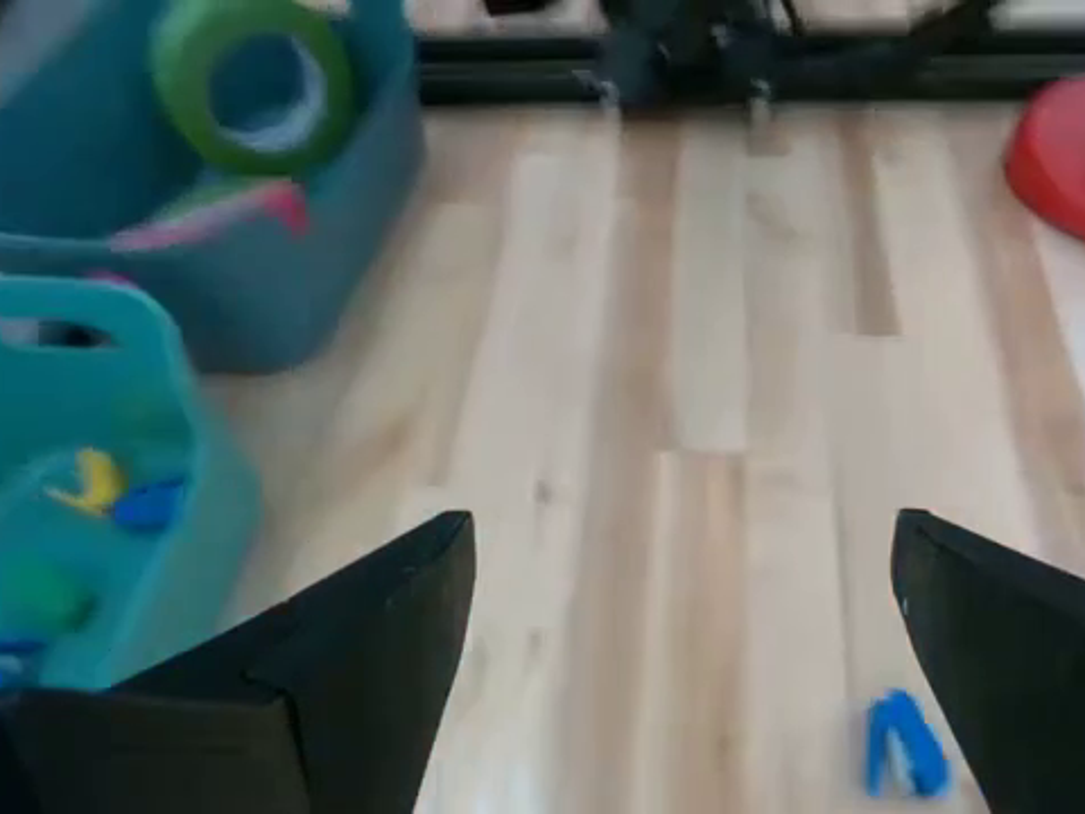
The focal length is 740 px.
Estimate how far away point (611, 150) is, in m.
0.518
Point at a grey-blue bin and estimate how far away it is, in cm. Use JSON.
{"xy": [77, 159], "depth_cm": 43.1}
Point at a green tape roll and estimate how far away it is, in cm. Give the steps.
Pixel: (202, 46)
Opposite edges: (157, 87), (351, 87)
Apparent size = 351 − 157 = 194 px
Actual size ≈ 11.9 cm
Distance = focal length × actual size ÷ apparent size = 740 × 11.9 ÷ 194 = 45.4 cm
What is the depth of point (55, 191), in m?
0.418
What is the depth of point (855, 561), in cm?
34.3
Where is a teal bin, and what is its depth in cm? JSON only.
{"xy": [7, 403], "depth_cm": 36.8}
